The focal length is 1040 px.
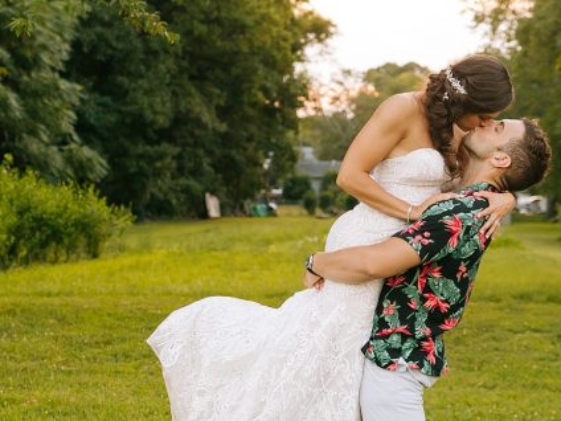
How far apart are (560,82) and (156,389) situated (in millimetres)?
43198

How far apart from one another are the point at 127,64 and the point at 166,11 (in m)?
3.39

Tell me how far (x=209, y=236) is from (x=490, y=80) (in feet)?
88.1

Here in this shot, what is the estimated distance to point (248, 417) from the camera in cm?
399

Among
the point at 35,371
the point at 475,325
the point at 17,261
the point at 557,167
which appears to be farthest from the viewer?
the point at 557,167

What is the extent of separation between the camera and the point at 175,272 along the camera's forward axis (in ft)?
64.0

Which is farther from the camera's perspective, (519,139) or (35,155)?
(35,155)

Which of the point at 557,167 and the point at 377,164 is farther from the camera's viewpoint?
the point at 557,167

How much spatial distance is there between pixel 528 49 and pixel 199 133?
14.3 metres

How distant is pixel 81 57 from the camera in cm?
4216

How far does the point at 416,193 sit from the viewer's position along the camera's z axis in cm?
396

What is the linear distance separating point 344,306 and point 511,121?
0.96m

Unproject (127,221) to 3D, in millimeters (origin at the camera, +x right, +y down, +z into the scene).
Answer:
(-3551, 267, 25337)

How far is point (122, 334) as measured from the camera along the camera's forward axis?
39.3 feet

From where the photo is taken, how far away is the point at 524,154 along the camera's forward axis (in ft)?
12.9

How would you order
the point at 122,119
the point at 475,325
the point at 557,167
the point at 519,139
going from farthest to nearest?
the point at 557,167 > the point at 122,119 > the point at 475,325 > the point at 519,139

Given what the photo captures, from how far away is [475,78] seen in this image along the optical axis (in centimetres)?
380

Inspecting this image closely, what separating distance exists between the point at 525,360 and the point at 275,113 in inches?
1520

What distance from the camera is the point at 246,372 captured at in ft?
13.3

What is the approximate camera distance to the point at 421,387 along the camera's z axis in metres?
3.97

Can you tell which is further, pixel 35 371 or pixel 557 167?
pixel 557 167

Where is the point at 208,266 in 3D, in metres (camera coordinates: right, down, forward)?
(-1.39, 1.11, 20.98)

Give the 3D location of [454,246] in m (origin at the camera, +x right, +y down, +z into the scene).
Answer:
(0.64, 0.13, 3.78)
